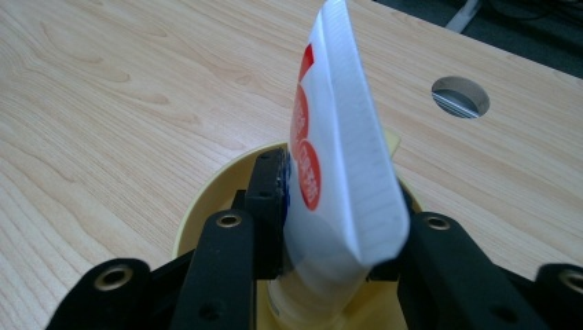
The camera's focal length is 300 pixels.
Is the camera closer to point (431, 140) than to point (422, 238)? No
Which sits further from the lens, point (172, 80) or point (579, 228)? point (172, 80)
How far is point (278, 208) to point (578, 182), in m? 0.257
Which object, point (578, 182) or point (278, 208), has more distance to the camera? point (578, 182)
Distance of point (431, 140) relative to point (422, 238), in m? 0.192
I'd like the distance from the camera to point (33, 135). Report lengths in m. 0.241
